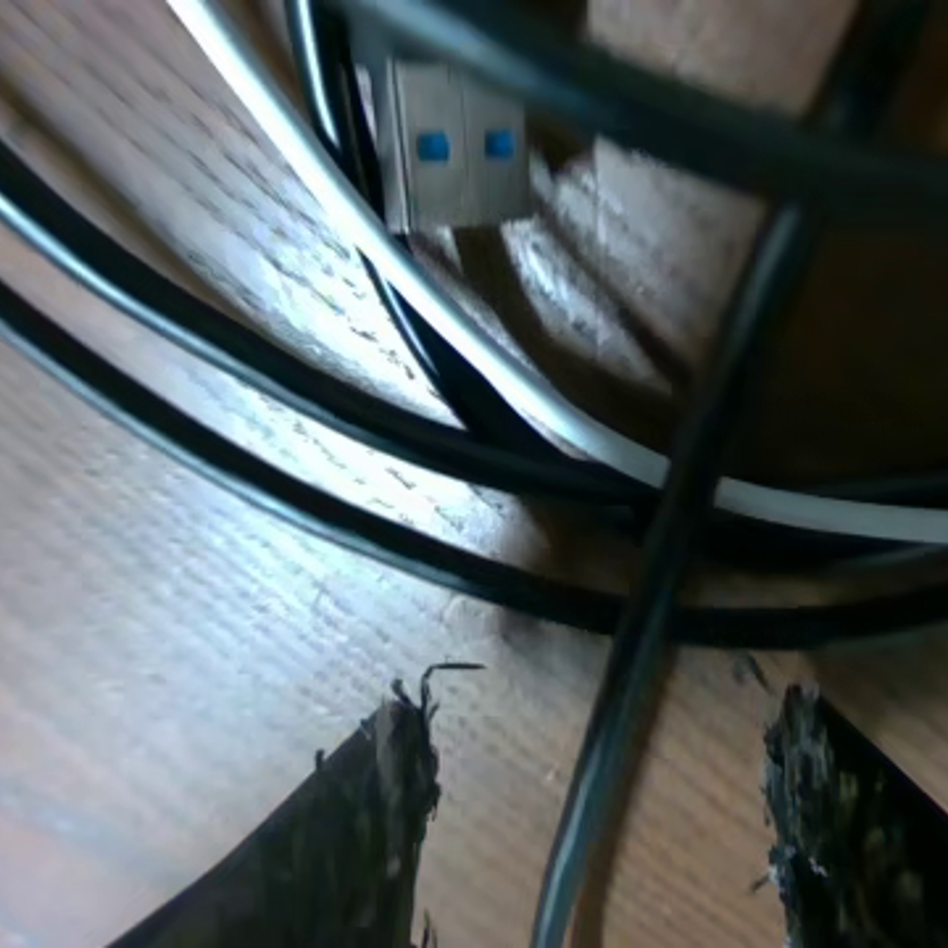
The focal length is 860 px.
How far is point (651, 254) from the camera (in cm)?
8.3
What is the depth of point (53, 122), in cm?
9.0
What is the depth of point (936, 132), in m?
0.073
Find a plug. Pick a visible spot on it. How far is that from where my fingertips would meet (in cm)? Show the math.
Where the fingertips would meet: at (577, 783), depth ≈ 9.5 cm
Plug: at (448, 127), depth ≈ 7.8 cm
Forward = object depth - fingertip depth = 7.8 - 9.5 = -1.7 cm
Right of the fingertips ≈ -1.2 cm
Down from the fingertips ≈ -6.6 cm
Straight-line distance = sqrt(forward^2 + right^2 + down^2) = sqrt((-1.7)^2 + (-1.2)^2 + (-6.6)^2) = 6.9 cm
